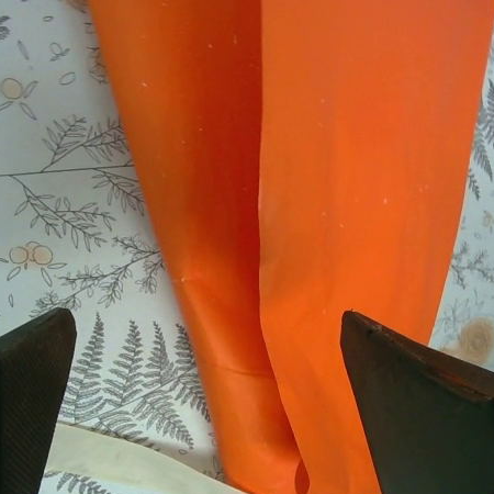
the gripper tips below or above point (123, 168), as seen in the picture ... below
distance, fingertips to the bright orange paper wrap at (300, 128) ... 9 centimeters
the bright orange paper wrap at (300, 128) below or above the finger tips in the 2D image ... above
